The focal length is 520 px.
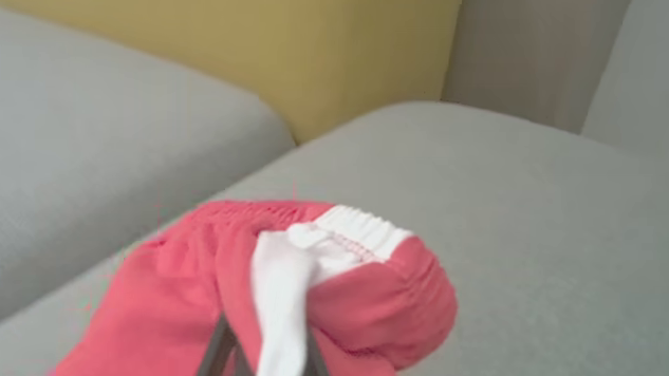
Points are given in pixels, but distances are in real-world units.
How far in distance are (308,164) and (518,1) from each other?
0.485m

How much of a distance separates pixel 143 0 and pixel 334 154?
0.532 metres

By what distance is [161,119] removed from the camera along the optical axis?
642mm

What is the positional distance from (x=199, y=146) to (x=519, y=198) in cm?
35.6

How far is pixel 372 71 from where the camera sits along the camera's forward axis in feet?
2.452

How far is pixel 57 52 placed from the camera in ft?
2.750

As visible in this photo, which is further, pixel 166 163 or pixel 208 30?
pixel 208 30

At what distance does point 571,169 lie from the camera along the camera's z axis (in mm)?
520

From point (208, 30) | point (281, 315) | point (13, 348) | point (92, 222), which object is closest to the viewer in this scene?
point (281, 315)

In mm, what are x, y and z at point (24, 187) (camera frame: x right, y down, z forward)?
(-322, -4, 505)

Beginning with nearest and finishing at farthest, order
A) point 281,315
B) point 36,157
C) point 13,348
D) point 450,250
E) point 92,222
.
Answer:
point 281,315, point 13,348, point 450,250, point 92,222, point 36,157

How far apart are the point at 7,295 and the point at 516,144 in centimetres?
51.5

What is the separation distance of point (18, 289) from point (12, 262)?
2.7 cm

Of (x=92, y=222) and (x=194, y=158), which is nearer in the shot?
(x=92, y=222)

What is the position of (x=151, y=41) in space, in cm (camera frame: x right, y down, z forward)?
(-31.5, -25.2, 89.9)

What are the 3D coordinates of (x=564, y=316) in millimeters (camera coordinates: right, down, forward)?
(148, 84, 346)

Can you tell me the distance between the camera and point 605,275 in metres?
0.386

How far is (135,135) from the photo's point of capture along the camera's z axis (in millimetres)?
605

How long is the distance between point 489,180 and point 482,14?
1.532 ft

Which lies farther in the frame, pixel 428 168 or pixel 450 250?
pixel 428 168

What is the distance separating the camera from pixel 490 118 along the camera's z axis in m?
0.623

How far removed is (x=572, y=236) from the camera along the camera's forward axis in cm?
42.4

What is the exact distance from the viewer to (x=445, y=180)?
49.0cm
